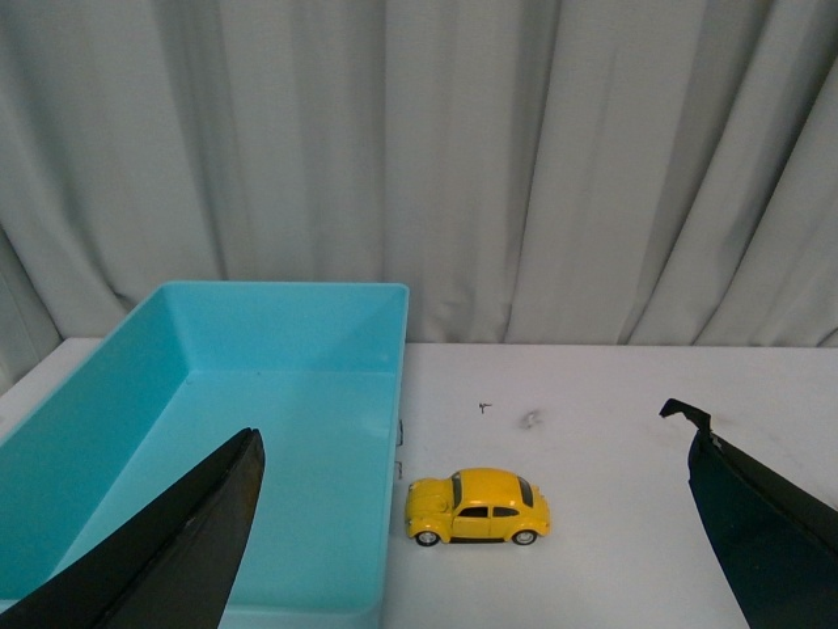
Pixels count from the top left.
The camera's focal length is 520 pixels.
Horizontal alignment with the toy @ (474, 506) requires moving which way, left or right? right
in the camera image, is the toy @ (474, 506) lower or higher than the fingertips lower
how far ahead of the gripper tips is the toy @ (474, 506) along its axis ~17.3 cm
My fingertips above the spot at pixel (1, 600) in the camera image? yes
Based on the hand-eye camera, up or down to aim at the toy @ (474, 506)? down
